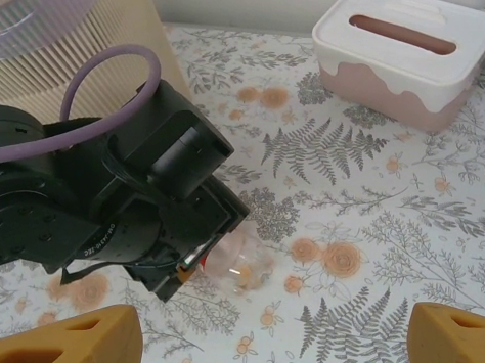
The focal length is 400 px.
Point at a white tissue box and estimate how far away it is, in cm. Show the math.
Pixel: (404, 54)
Opposite edges: (323, 17), (473, 79)
Apparent size = √((473 − 323)² + (79 − 17)²) = 162 px
True size ≈ 19.3 cm
Depth = focal length × true size / apparent size = 400 × 19.3 / 162 = 47.7 cm
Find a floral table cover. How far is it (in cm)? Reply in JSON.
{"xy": [381, 216], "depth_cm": 44.4}
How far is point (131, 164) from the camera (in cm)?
23.7
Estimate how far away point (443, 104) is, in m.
0.433
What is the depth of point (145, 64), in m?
0.411
